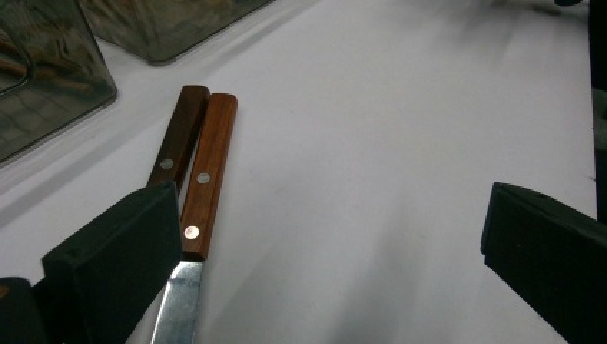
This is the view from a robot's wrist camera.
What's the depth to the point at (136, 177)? 15.3 centimeters
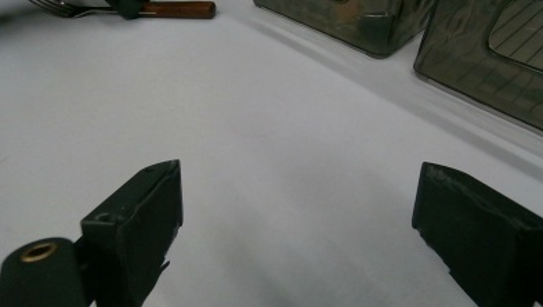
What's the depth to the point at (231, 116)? 19.1 centimeters
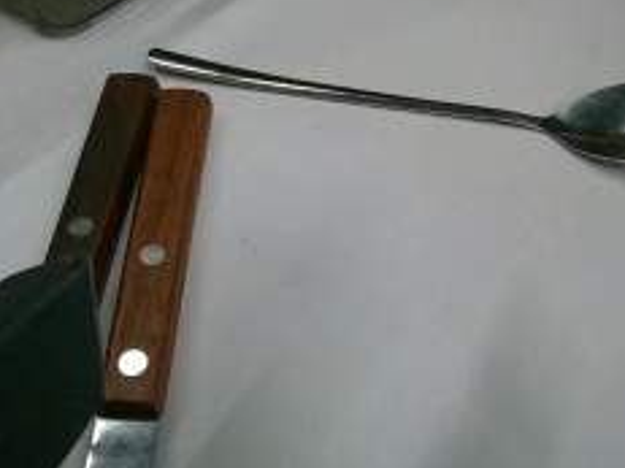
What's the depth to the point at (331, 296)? 14.9 centimeters
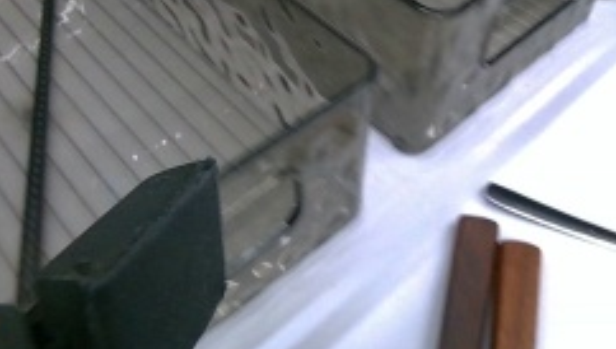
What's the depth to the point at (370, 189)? 22.8 centimeters
